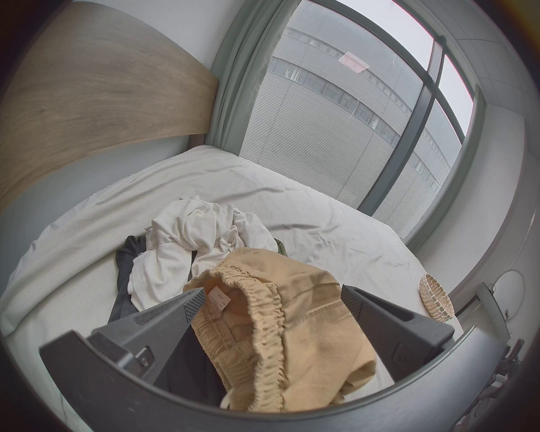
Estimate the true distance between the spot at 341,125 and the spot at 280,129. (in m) 0.521
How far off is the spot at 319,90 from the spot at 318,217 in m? 1.048
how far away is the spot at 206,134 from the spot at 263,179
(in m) 0.592
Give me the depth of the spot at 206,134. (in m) 0.924
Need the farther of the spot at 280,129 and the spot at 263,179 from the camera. spot at 280,129
